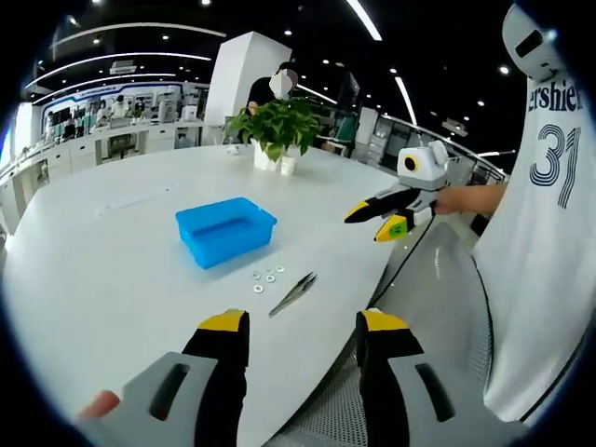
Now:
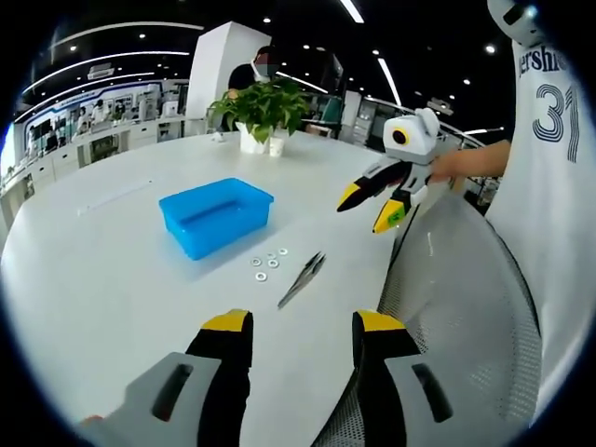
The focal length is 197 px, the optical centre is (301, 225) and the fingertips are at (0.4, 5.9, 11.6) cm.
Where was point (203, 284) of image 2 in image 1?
[207, 292]
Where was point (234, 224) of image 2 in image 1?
[240, 241]
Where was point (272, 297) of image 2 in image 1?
[265, 307]
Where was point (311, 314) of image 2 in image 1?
[297, 325]
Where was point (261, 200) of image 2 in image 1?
[265, 221]
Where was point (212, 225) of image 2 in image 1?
[220, 242]
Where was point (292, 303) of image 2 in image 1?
[282, 314]
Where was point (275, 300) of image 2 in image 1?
[267, 309]
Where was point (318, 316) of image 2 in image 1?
[303, 327]
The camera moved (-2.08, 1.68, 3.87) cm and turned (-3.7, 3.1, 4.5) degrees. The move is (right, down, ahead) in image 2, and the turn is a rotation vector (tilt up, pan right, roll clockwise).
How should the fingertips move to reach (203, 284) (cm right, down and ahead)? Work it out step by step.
Same point in image 1: (207, 292)
Lens distortion: too large to triangulate
Depth by eye ≈ 21.4 cm
Right of the camera ≈ -12.1 cm
Down from the camera ≈ 7.3 cm
Offset = (right, down, depth) − fingertips = (-12.1, 7.3, 21.4) − (0.4, 5.9, 11.6) = (-12.5, 1.4, 9.8) cm
Between the fingers? no
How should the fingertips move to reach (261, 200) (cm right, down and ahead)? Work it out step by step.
Same point in image 1: (265, 221)
Lens distortion: small
Without the rotation = (265, 221) rotated by (3.7, -3.1, -4.5) degrees = (253, 211)
Parallax in y = 211 − 200 = 11 px
Pixels from centre = 211 − 225 = -14 px
Depth = (focal length × move down − pixels from centre × move ahead) / parallax = (197 × 1.68 − (-14) × 3.87) / 11 = (330.96 − (-54.18)) / 11 = 385.14 / 11 = 35.0 cm
Right of the camera ≈ -7.3 cm
Down from the camera ≈ -4.4 cm
Offset = (right, down, depth) − fingertips = (-7.3, -4.4, 35.0) − (0.4, 5.9, 11.6) = (-7.7, -10.3, 23.4) cm
Between the fingers? no
